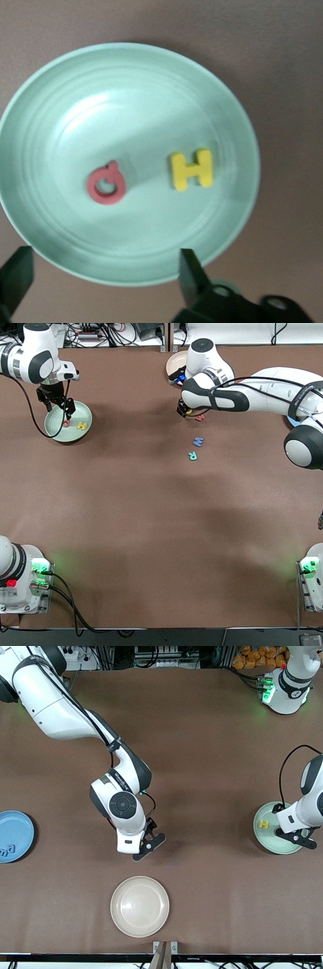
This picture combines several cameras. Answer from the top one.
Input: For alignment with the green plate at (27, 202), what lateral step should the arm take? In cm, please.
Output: 7.3 centimetres left, more or less.
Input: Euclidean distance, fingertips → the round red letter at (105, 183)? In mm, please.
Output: About 73 millimetres from the round red letter at (105, 183).
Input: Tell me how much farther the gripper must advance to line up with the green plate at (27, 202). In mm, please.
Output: Roughly 63 millimetres.
